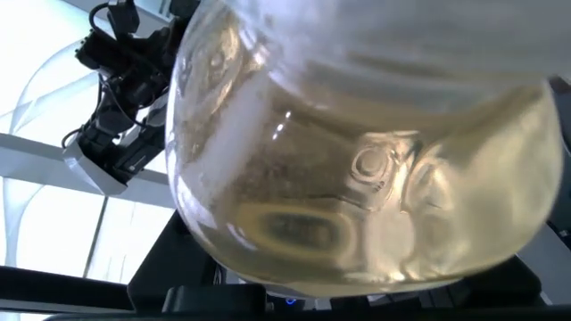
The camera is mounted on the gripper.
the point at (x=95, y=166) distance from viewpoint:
51.0 centimetres.
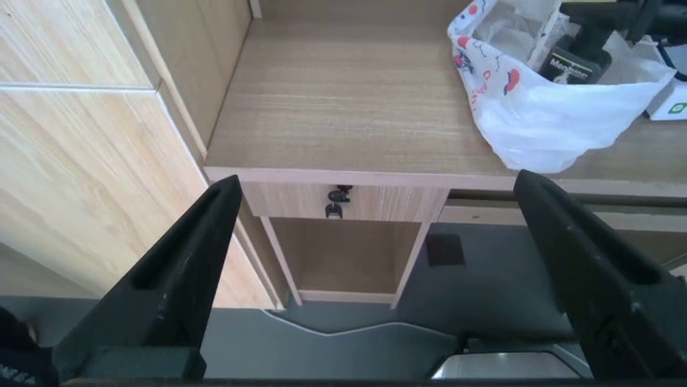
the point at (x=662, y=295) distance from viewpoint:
7.6 centimetres.
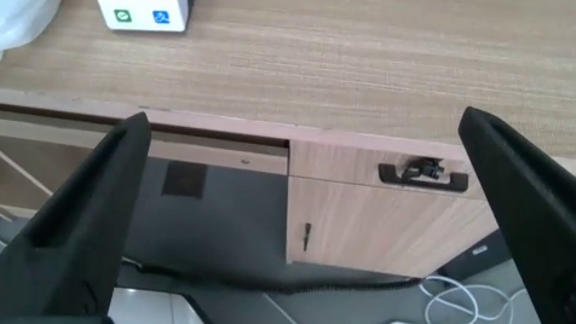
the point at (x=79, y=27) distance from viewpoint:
46.1 centimetres.
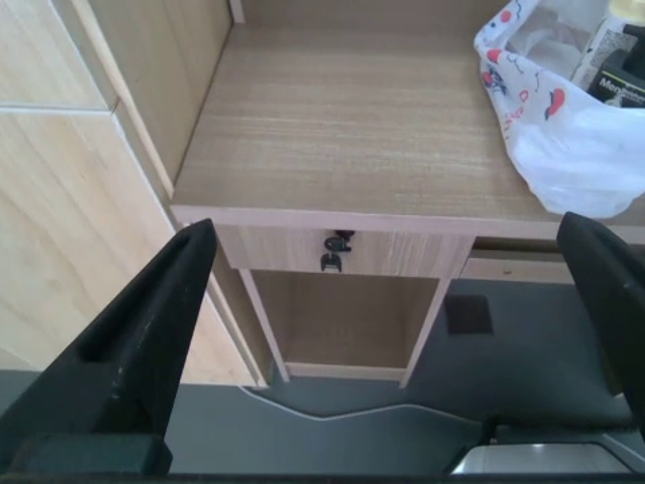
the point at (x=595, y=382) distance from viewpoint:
102.4 centimetres.
